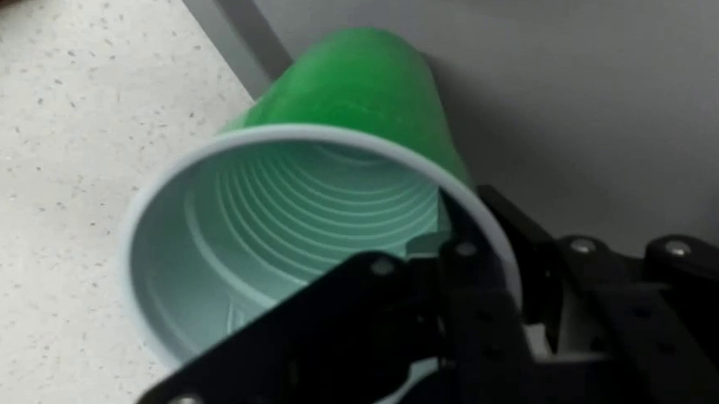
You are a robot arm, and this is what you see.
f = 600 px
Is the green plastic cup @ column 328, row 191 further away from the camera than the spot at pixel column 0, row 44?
no
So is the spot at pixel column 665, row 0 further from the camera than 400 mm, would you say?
no
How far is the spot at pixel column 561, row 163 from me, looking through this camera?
Looks like 275 mm.
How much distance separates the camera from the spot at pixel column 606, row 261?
The depth is 124 mm.
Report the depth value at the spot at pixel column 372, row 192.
Somewhere near 220 mm.
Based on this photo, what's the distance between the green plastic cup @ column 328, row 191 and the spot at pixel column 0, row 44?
Around 159 mm, point to point.
